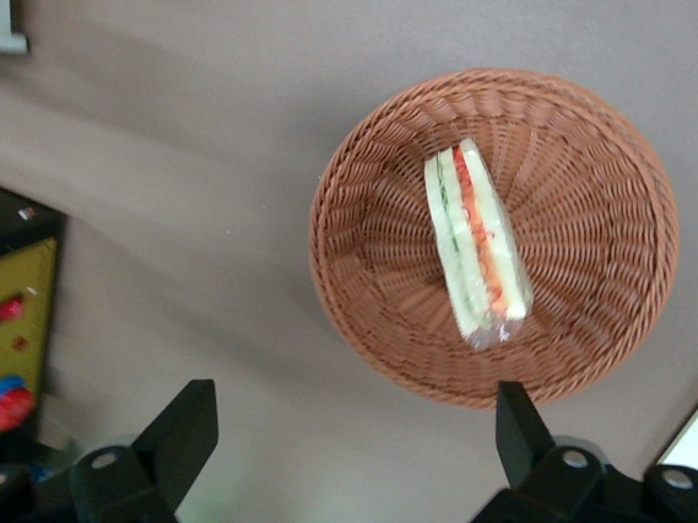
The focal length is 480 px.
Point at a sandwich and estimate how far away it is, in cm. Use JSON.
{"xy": [475, 248], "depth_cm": 34.2}
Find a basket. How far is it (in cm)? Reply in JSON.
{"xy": [613, 301], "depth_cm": 40.5}
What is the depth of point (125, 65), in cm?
43.5
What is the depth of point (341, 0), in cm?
39.2
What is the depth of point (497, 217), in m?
0.345
